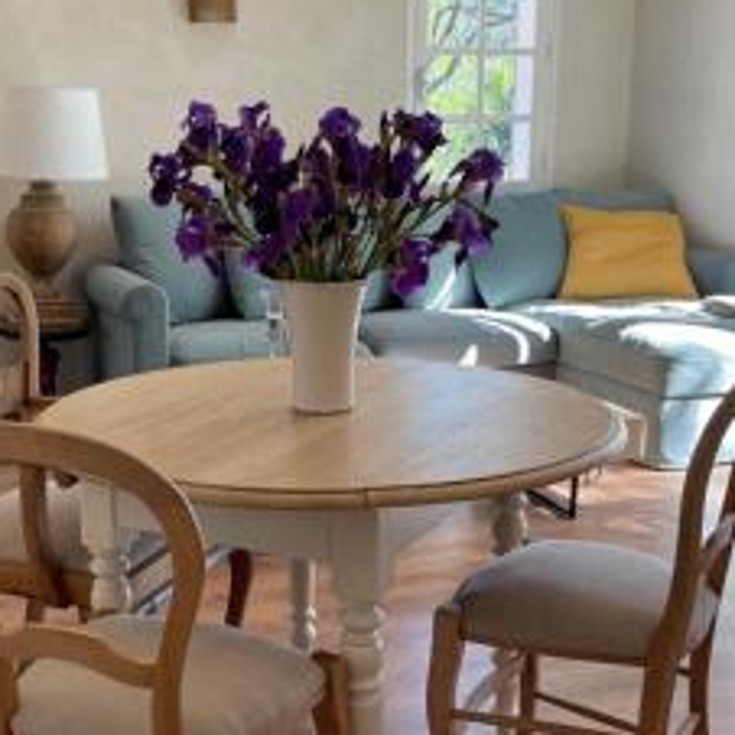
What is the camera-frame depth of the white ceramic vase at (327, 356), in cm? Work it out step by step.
Opposite edges: (322, 282), (320, 416)
Actual size across the view ≈ 22.7 cm
Apparent size = √((322 − 320)² + (416 − 282)²) = 134 px
Focal length ≈ 1260 px
Depth = focal length × actual size / apparent size = 1260 × 22.7 / 134 = 213.4 cm
